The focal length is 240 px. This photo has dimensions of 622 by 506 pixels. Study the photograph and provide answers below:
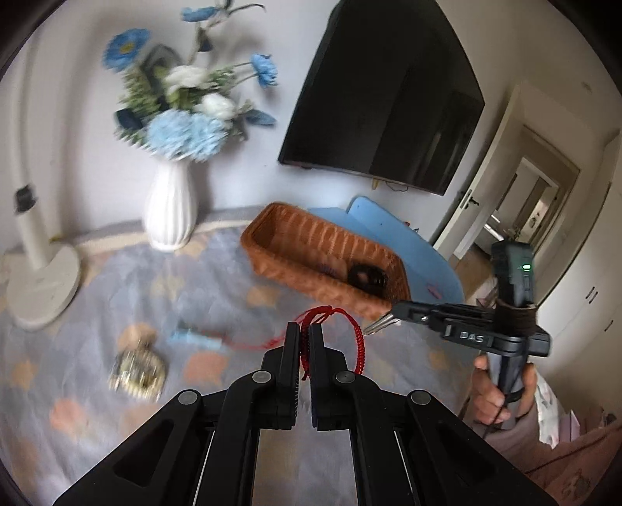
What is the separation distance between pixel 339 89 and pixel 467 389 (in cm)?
59.1

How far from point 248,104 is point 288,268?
300 millimetres

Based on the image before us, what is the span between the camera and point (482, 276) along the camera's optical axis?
3.390m

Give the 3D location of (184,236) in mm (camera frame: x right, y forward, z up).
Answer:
(-195, 347, 48)

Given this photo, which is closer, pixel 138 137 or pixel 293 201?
pixel 138 137

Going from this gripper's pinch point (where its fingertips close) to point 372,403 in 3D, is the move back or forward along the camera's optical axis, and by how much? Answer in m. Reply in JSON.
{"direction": "back", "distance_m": 0.071}

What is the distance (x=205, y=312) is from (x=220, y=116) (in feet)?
0.851

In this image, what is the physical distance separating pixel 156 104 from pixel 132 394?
0.353 meters

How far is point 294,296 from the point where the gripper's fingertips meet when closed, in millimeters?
250

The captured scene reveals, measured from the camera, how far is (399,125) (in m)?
0.474

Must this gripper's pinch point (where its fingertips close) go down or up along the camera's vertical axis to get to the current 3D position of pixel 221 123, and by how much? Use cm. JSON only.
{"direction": "up", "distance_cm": 22.1}

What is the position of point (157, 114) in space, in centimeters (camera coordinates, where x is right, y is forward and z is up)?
(-19.0, 21.8, 19.4)

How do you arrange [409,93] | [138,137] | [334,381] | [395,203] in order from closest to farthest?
[334,381], [138,137], [409,93], [395,203]

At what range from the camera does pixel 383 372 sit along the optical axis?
0.317 metres

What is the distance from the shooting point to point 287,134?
355 mm

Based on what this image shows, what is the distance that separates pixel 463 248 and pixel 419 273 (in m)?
2.911

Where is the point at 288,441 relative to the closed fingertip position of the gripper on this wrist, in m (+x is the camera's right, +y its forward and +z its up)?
(-0.018, 0.076, -0.153)

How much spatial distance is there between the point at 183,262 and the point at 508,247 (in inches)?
16.77

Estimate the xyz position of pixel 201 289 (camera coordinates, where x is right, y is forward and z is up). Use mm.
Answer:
(-152, 323, -34)

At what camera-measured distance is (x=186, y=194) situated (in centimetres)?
31.1

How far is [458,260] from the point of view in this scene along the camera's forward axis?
3107mm

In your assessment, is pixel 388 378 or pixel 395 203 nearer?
pixel 388 378

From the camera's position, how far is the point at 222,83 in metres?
0.255

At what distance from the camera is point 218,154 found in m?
0.396

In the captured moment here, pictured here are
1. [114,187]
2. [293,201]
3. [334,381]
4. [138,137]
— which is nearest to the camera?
[334,381]

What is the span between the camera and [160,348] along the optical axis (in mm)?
233

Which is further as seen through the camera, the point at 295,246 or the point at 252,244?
the point at 295,246
